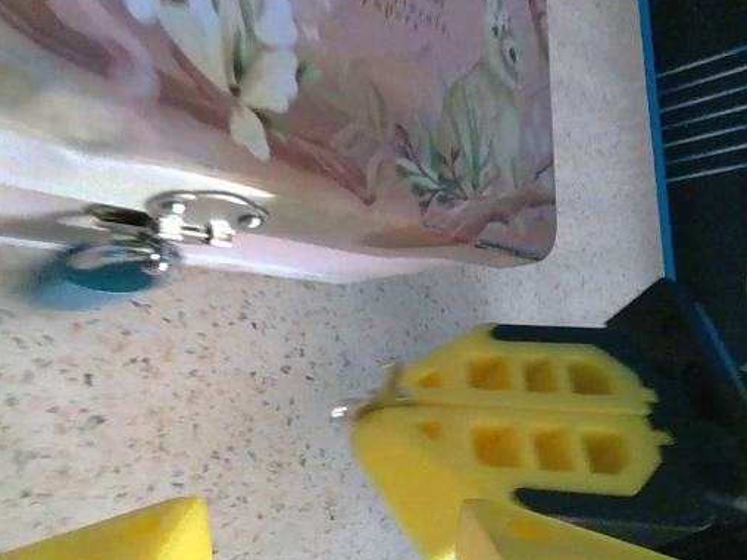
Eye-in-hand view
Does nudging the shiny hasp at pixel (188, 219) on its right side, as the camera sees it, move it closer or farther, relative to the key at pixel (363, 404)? farther
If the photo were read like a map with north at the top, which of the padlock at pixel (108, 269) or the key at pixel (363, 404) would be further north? the padlock
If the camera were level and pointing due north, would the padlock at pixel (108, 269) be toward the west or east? west
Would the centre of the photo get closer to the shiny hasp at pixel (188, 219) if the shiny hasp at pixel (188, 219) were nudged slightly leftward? no
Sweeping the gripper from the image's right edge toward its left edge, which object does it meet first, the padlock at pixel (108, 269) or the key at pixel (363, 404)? the key
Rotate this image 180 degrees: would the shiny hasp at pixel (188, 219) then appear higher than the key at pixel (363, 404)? no
